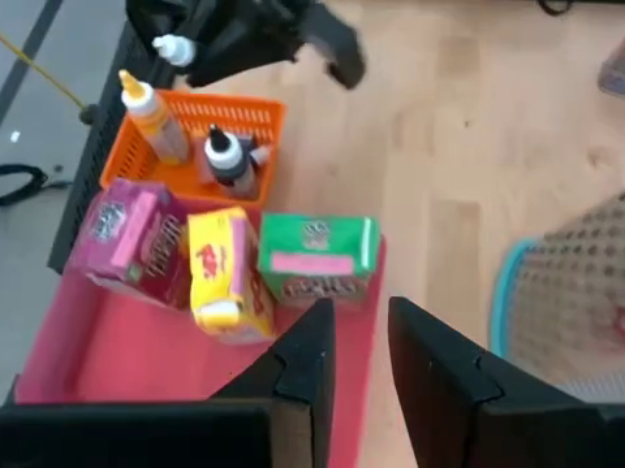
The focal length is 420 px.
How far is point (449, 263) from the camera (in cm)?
38.9
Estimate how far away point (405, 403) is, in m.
0.09
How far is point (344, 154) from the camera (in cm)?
43.7
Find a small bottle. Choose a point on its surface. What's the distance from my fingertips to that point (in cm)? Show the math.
Where the fingertips would meet: pixel (357, 312), depth ≈ 11.0 cm
Small bottle: pixel (156, 125), depth ≈ 37.6 cm
Ahead = object depth − fingertip depth = 37.6 − 11.0 = 26.6 cm
Right of the fingertips ≈ -15.5 cm
Down from the fingertips ≈ -12.0 cm
Distance = √(ahead² + right² + down²) = √(26.6² + (-15.5)² + (-12.0)²) = 33.0 cm
